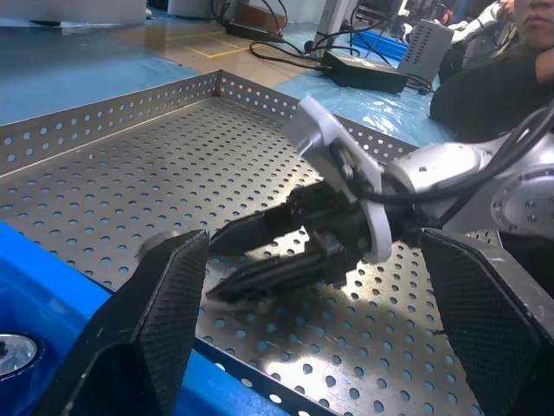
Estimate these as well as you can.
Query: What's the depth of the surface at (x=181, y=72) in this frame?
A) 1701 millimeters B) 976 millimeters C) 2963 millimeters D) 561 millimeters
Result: D
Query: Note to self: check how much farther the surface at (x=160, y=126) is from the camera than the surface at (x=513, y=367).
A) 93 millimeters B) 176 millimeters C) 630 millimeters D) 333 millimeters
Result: D
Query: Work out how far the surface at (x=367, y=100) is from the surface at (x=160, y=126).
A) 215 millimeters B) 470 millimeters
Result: B
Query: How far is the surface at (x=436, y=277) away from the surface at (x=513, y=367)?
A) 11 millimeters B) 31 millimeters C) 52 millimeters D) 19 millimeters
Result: B
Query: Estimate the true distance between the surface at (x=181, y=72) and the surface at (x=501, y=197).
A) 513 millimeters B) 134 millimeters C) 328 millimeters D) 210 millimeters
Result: A
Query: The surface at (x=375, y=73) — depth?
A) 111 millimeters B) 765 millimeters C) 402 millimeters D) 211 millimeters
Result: B
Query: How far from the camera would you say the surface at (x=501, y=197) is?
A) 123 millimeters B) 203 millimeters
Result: B
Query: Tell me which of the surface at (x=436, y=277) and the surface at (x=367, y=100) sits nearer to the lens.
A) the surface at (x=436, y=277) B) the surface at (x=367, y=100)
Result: A
